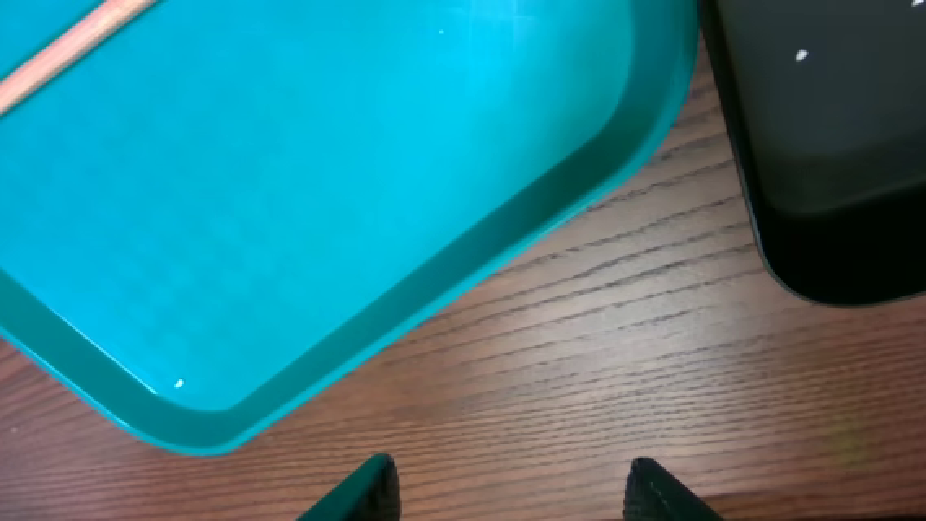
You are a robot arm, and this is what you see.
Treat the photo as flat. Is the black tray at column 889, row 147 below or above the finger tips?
Above.
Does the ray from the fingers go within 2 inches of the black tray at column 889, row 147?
No.
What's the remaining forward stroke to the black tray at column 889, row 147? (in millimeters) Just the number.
84
